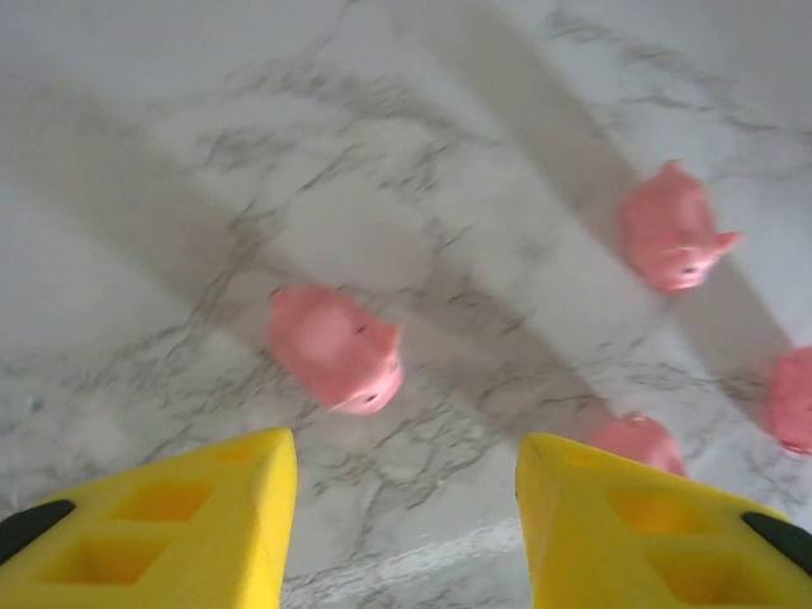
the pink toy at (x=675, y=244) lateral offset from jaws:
Right by 9.8 cm
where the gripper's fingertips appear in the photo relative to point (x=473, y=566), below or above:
Above
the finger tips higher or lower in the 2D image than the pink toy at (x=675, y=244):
Lower
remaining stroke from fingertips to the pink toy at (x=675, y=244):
10.3 cm
